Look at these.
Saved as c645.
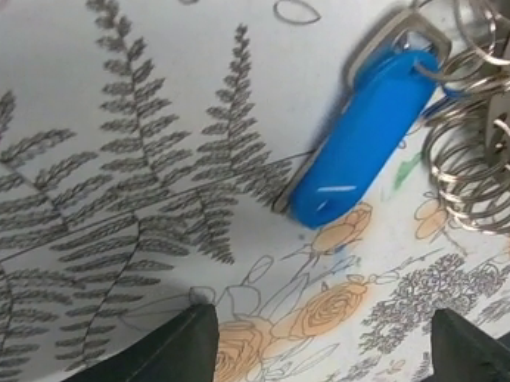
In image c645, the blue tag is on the right.
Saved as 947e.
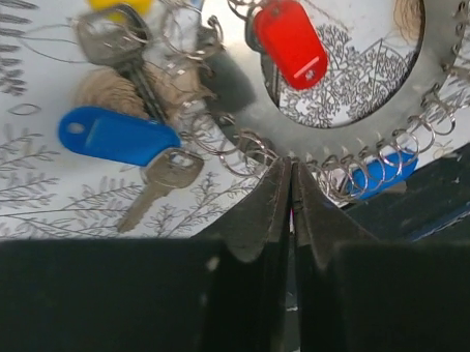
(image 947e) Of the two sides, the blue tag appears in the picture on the left.
